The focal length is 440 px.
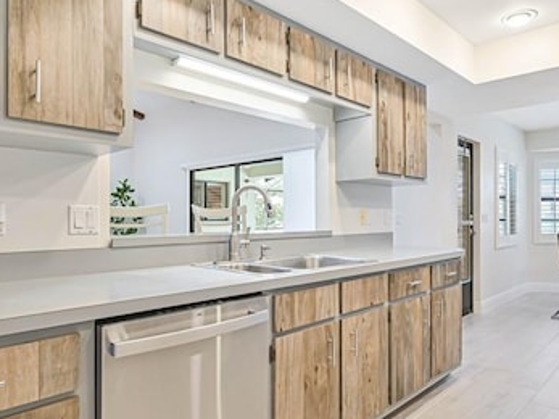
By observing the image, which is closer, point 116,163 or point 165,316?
point 165,316

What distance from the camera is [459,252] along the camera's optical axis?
3210 millimetres

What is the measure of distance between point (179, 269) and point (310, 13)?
149cm

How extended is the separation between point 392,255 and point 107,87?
1929 millimetres

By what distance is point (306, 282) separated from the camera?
194 cm

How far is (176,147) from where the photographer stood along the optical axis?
17.7 ft

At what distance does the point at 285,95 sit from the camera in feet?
8.81

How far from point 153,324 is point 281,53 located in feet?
5.21

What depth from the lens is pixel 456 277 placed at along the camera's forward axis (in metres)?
3.21

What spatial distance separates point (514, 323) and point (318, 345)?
3.90m

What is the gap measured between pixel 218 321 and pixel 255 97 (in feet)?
4.70

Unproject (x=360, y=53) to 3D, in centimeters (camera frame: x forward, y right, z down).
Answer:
(293, 53, -101)

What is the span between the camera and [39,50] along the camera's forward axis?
1.46m

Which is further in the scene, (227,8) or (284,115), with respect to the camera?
(284,115)

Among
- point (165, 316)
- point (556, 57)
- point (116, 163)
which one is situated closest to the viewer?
point (165, 316)

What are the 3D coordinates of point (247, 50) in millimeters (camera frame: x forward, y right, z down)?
(2165, -156, -766)

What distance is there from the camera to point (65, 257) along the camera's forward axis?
5.77 ft

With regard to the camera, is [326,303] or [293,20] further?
[293,20]

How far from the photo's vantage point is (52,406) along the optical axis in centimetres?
116

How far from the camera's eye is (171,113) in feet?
17.8

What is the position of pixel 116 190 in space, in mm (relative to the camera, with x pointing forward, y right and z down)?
(5646, -2074, -229)

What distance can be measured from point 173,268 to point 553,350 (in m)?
3.60

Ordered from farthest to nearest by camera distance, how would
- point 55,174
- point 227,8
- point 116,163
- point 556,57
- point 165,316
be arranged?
point 116,163, point 556,57, point 227,8, point 55,174, point 165,316
